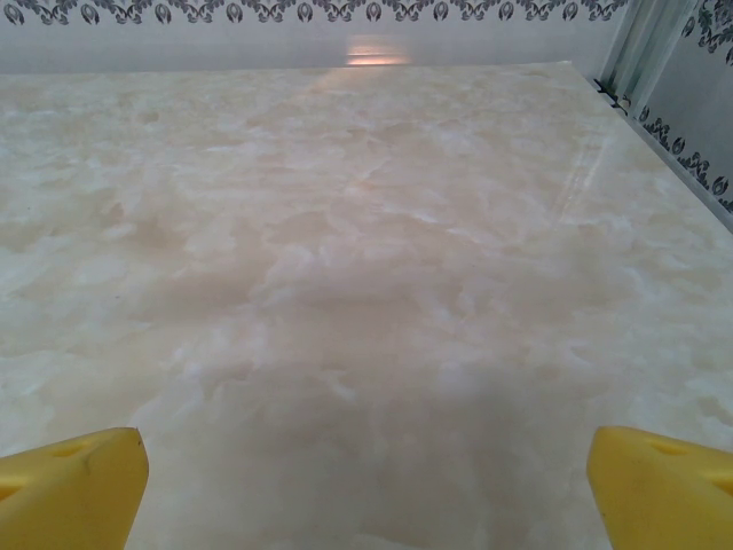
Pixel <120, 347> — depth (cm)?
Pixel <120, 347> has a depth from the camera of 20.3 cm.
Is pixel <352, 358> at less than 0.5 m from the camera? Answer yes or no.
Yes.
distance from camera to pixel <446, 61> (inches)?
The z-distance from the camera to pixel <446, 61> is 16.9 in.
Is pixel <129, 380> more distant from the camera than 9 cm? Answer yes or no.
Yes.
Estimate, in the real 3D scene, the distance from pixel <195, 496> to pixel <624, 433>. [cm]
Between pixel <195, 496> and pixel <624, 433>, the distance is 14.4 cm.
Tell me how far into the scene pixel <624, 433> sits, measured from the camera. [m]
From where the picture was taken, pixel <624, 433> is about 0.084 m away.
